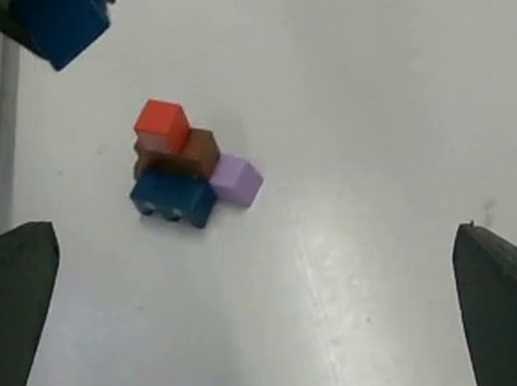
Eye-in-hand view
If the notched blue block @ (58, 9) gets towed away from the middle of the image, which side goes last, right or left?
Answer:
right
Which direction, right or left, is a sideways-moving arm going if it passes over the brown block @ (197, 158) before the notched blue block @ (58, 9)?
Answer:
left
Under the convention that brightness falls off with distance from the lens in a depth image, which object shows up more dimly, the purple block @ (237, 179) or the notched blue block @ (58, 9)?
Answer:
the purple block
